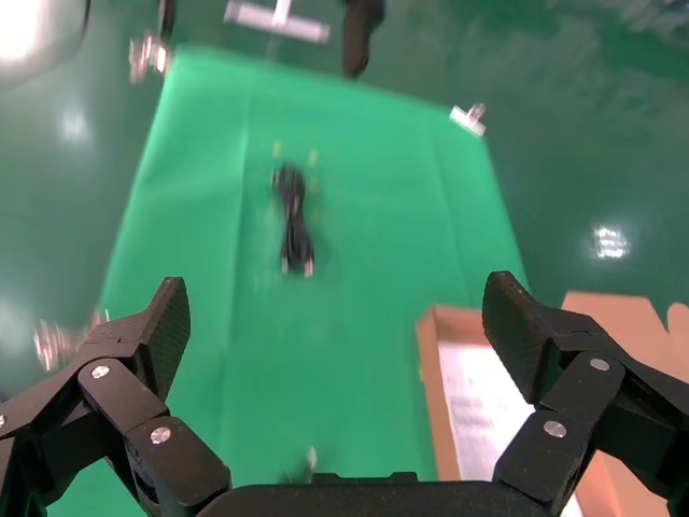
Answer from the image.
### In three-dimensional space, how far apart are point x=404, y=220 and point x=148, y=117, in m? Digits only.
0.472

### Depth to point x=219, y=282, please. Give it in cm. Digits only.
61.3

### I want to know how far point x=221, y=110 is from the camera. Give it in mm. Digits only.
838

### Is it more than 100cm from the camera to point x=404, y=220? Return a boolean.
False

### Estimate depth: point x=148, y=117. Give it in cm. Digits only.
78.5

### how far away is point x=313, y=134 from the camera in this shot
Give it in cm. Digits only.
87.0

